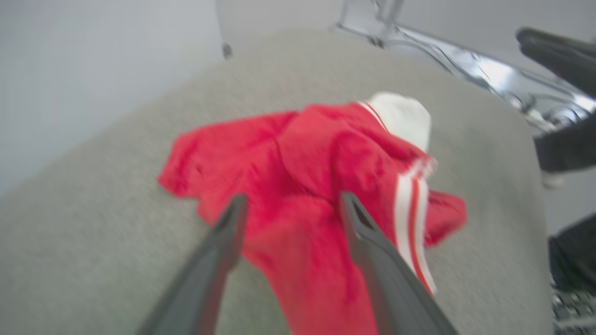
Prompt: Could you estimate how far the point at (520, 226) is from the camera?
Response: 24.4 centimeters

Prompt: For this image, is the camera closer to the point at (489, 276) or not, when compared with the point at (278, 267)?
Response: No

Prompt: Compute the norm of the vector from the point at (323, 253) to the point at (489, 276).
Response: 17.7 centimeters

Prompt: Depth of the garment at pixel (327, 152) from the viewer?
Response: 15.6 centimeters

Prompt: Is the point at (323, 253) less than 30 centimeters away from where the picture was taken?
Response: Yes

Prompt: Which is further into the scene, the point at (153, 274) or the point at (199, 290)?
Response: The point at (153, 274)

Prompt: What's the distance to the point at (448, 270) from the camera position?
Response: 20.2 centimeters

